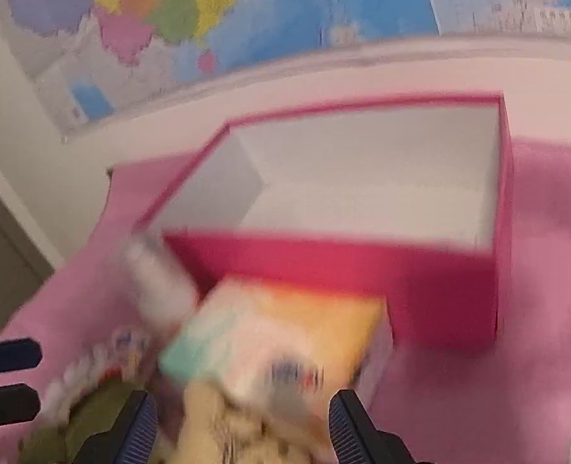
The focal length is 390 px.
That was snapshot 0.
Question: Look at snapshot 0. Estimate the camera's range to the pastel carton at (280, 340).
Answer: 0.216 meters

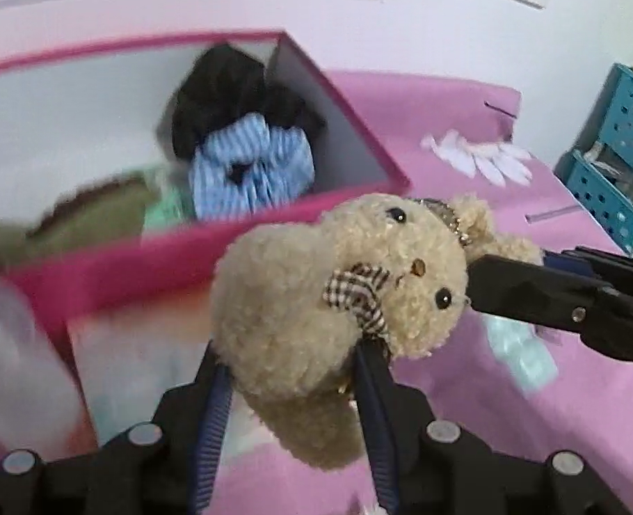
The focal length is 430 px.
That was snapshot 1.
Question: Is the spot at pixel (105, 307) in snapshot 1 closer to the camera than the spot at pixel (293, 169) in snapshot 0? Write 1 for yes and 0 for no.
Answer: 1

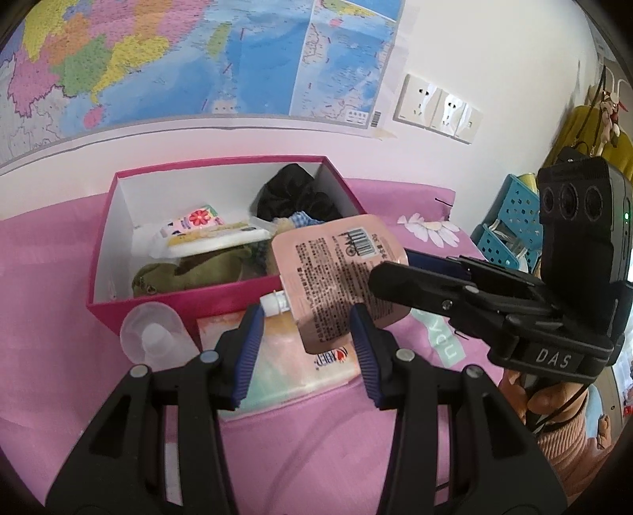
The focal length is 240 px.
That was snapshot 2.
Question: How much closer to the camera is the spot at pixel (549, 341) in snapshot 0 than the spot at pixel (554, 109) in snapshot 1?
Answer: 0.435 meters

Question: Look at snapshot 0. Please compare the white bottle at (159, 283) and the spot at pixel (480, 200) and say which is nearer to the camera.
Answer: The white bottle at (159, 283)

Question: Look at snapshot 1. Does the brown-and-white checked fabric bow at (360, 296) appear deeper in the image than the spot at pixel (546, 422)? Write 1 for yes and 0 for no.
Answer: 0

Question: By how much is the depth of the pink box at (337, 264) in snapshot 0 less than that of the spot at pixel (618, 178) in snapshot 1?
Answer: 0.487 meters

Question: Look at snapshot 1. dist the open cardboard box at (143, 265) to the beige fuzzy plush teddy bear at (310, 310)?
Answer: 0.098 meters

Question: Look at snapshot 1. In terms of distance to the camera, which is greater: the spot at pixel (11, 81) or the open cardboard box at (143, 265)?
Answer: The spot at pixel (11, 81)

